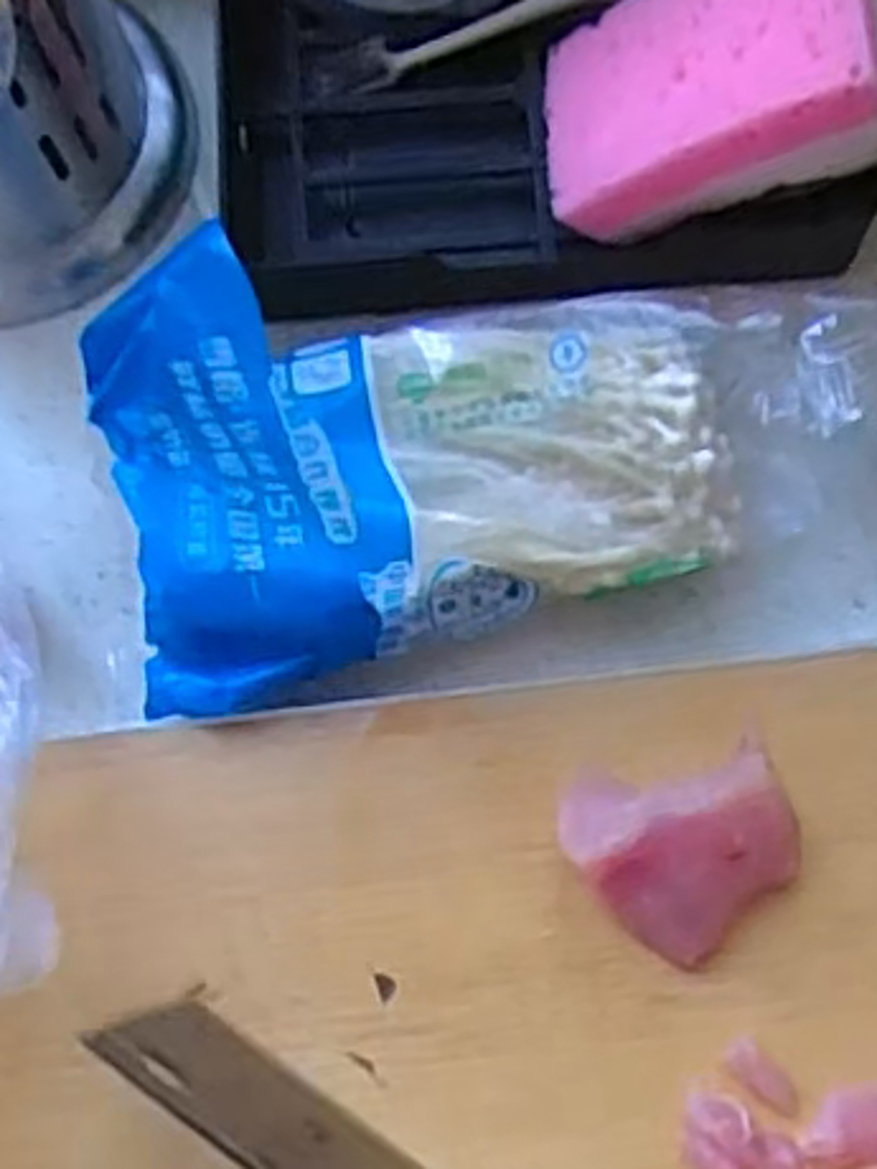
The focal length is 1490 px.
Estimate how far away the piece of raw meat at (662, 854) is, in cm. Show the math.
Edges: (580, 775), (718, 950)
Actual size: about 5.7 cm
Size in pixels = sqrt((718 - 580)^2 + (950 - 775)^2) = 223 px
Depth = focal length * actual size / size in pixels = 1490 * 5.7 / 223 = 38.1 cm
